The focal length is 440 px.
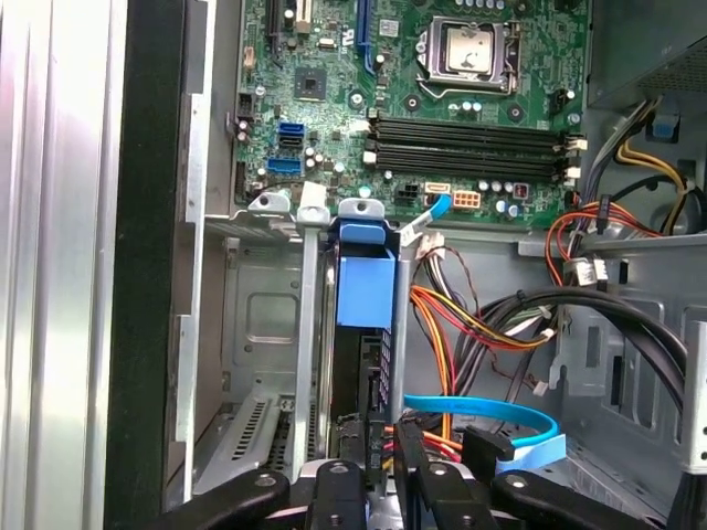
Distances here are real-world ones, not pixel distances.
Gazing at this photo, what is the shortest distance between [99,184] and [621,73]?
0.375 m

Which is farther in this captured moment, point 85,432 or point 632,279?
point 85,432

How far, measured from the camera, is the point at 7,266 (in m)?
0.310

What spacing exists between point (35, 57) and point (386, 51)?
250mm

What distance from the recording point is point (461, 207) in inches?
12.03

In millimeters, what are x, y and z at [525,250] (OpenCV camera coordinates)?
(128, -15, 323)

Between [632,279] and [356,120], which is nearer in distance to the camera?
[632,279]

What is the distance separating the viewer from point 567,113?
1.046 feet

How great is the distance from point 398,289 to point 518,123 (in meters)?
0.206

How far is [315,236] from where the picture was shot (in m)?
0.169

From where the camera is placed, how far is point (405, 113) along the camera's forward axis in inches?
12.20

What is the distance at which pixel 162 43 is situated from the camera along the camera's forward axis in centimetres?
14.5

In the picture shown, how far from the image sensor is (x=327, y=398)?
0.173 m

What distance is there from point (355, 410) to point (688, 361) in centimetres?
13.8

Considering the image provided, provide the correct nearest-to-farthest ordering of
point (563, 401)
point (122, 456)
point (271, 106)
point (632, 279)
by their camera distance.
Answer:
point (122, 456), point (632, 279), point (271, 106), point (563, 401)

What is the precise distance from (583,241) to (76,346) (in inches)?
14.62

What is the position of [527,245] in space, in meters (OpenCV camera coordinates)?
(0.129, -0.018, 0.323)

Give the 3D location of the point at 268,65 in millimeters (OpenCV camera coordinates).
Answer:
(-59, -143, 303)

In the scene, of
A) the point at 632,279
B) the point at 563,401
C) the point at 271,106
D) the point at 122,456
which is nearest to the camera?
the point at 122,456

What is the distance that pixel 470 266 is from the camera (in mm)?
325

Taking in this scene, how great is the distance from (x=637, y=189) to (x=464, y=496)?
0.327m

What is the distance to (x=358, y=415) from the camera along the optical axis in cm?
17.2
